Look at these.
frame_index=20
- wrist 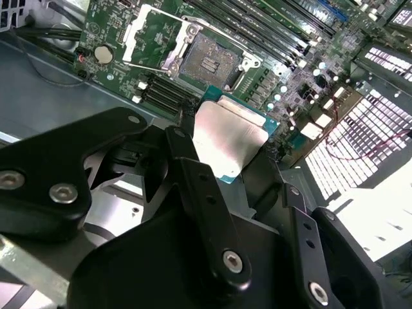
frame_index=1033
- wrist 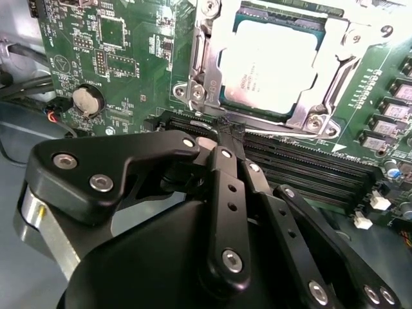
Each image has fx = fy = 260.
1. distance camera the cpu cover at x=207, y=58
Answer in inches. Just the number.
5.4
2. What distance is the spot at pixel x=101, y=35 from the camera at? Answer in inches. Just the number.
6.0
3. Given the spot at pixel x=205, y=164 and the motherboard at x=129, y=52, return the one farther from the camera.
motherboard at x=129, y=52
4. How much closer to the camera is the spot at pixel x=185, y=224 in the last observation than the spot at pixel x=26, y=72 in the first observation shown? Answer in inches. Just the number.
7.6
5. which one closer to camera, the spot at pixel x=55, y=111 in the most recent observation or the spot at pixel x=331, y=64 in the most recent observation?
spot at pixel x=331, y=64 in the most recent observation
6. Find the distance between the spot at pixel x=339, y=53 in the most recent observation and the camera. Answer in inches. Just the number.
4.7
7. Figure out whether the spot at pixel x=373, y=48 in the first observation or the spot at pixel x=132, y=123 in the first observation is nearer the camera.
spot at pixel x=132, y=123 in the first observation
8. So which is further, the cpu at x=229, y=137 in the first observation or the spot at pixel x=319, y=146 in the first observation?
spot at pixel x=319, y=146 in the first observation
